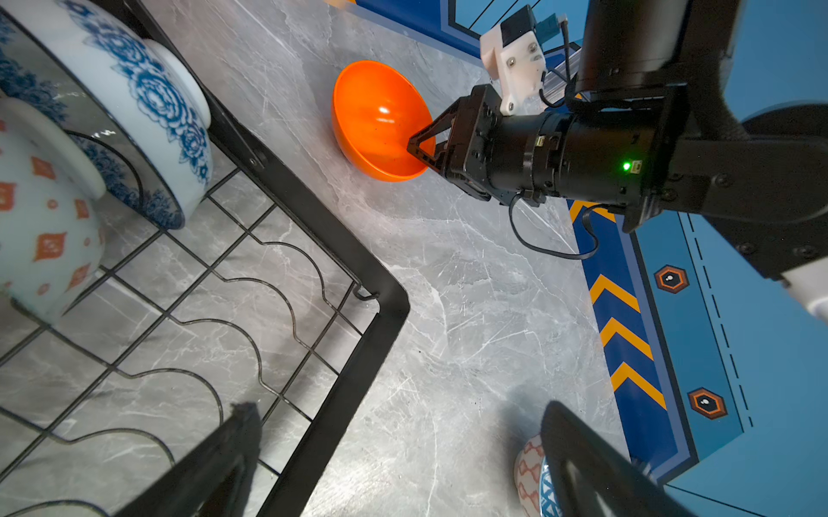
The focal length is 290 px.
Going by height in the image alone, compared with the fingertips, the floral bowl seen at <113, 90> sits higher.
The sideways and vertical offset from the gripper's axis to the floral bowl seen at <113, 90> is 11.5 centimeters to the left and 9.0 centimeters up.
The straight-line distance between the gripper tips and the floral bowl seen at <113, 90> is 16.3 centimeters.
